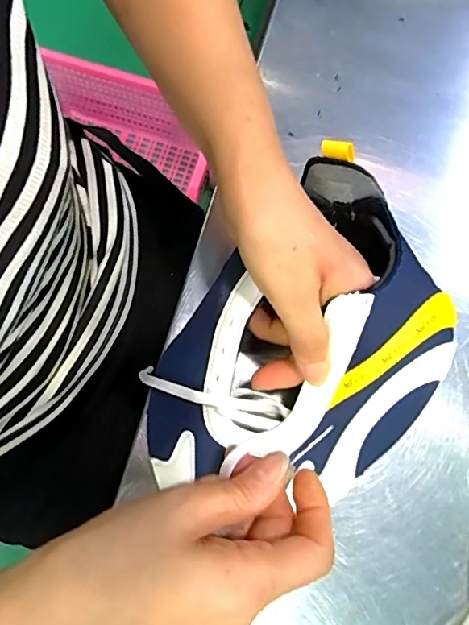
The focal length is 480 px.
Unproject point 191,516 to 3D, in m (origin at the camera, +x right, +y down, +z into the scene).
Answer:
(-0.017, 0.083, 0.196)

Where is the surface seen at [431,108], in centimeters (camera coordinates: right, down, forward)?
(15.3, -15.8, 37.6)

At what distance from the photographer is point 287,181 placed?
0.807 ft

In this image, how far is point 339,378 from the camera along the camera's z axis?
0.866 ft

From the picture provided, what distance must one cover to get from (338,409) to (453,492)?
11.9 cm

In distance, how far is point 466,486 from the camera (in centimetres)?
31.7

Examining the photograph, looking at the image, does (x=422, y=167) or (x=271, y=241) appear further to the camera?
(x=422, y=167)

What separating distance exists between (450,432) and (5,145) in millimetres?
308

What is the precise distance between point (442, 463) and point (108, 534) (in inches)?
9.05

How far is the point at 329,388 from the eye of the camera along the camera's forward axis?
0.268 meters

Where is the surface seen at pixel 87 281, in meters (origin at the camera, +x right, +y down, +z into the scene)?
(-0.113, -0.024, 0.373)

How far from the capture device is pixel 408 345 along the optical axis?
0.837ft

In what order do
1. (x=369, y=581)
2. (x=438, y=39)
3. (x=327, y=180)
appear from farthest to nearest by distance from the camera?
(x=438, y=39) → (x=369, y=581) → (x=327, y=180)

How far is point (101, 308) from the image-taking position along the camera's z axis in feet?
1.255

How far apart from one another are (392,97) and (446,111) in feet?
0.142

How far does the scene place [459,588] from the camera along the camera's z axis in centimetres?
30.3

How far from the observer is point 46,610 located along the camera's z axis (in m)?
0.176

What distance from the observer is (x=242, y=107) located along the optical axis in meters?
0.243

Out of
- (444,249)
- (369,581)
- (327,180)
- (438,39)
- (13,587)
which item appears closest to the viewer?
(13,587)

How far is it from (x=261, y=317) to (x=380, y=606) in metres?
0.198

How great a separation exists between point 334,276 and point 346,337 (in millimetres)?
34

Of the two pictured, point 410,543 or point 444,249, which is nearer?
point 410,543

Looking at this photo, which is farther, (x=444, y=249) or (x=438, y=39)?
(x=438, y=39)
